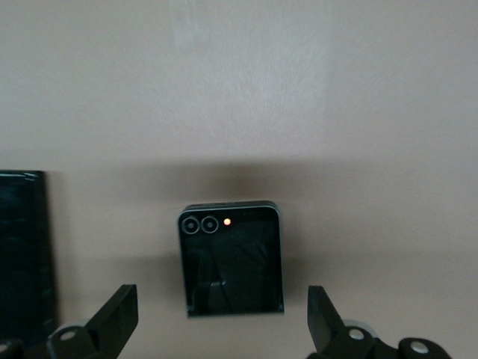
the slim slab at (22, 254) up/down offset (gripper frame)	Up 0.6 cm.
the slim slab at (22, 254) forward separation from the fingertips along the approach axis	4.5 cm.
the slim slab at (22, 254) horizontal side vs hand	Left.
